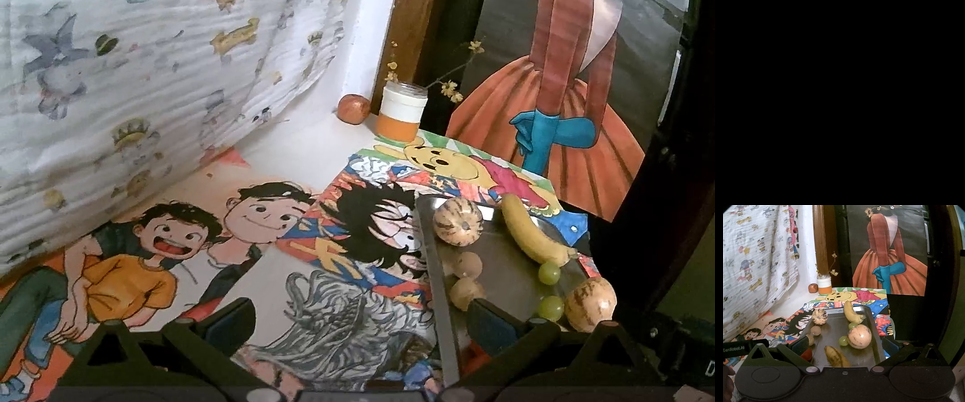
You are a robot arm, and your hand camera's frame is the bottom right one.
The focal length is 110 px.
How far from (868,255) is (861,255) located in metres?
0.054

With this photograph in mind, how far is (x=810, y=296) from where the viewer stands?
0.636m

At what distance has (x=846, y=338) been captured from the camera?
0.252 metres

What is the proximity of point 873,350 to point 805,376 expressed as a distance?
207 mm

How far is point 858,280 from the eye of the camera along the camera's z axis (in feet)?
2.860

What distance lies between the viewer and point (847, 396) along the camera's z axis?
0.037m

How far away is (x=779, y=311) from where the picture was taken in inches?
18.67

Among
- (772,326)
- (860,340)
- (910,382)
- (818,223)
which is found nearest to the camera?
(910,382)

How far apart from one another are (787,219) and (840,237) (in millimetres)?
448

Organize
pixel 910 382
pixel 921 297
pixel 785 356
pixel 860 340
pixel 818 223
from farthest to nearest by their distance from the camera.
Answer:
pixel 921 297
pixel 818 223
pixel 860 340
pixel 785 356
pixel 910 382

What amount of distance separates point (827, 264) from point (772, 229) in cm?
40.8

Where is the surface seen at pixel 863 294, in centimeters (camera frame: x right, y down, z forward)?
(9.9, -7.8, 59.1)

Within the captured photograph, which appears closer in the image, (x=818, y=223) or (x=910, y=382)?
(x=910, y=382)

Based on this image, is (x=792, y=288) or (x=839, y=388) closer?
(x=839, y=388)

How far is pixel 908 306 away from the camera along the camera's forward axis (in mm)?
826

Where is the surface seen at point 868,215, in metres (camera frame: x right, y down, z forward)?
(0.173, -0.692, 0.608)

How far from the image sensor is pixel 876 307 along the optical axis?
1.314ft

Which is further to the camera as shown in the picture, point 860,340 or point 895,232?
point 895,232

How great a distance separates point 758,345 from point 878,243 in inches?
33.87

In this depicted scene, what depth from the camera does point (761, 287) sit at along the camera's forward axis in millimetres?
359

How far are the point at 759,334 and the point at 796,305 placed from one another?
0.841ft

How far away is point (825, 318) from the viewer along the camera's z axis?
1.118 feet

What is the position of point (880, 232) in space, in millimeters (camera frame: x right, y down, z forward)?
(252, -547, 651)
